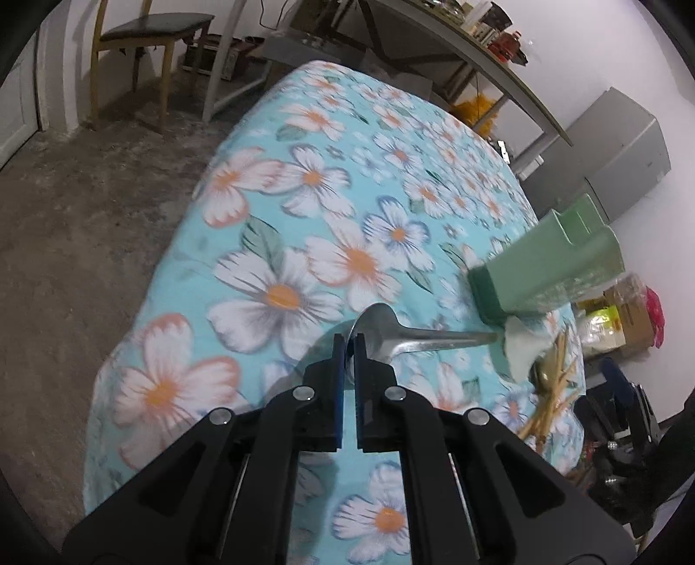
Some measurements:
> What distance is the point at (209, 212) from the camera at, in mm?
It's roughly 144 mm from the lens.
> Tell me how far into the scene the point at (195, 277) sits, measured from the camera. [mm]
Depth: 122 mm.
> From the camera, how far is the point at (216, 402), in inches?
The point at (216, 402) sits about 3.8 in away.
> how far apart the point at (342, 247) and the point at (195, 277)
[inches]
3.6 in
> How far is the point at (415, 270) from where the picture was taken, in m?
The camera is 0.200 m from the point at (415, 270).
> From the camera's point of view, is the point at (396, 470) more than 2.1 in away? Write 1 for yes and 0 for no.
1
